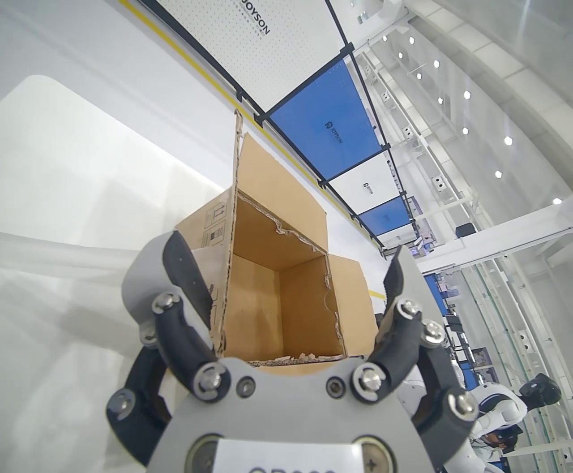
### depth check: the point at 187,78 vs the point at 350,242, which is farther
Return JSON.
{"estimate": "point at 350,242"}

### The point at 498,293 farther than the point at 315,168 by? Measure in m. A rough figure will do. Return JSON.
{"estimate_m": 4.0}

### I want to know how far the point at 347,107 is from the camera. Measure in m. A rough figure will do. Return JSON.
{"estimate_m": 2.4}

### Measure the point at 350,242 to the point at 420,112, straight line. Measure in m. A rough figure will do. Return JSON.
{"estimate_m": 7.6}

### Give the depth of the point at 459,16 relative to the camera. Measure in m. A rough figure will do. Return JSON.
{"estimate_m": 6.5}

### Not the pixel distance, the real one: how far is the point at 459,16 from the point at 498,293? Measure in m. A rough figure will do. Return JSON.
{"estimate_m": 9.9}

### how far away is the point at 315,168 from the point at 347,107
Measure in m. A rough figure will do. Return JSON.
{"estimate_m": 0.9}

### From where this photo was taken, how far away is the point at 420,112? Measure in m. A rough figure will do. Return JSON.
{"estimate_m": 8.0}

